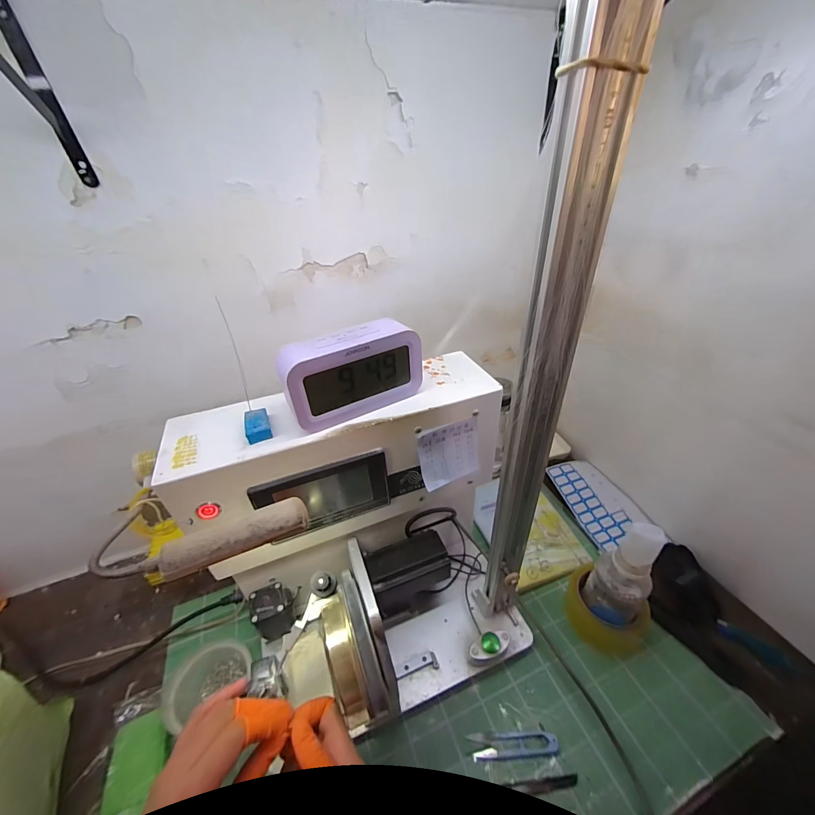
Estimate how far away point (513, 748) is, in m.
0.403
